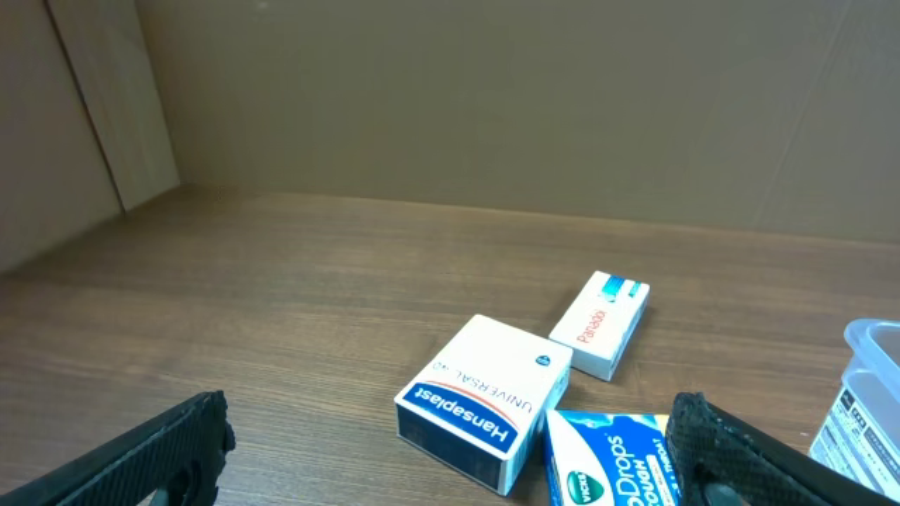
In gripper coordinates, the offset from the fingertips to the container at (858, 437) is 20.5 centimetres right, 11.1 centimetres down and 9.4 centimetres forward.
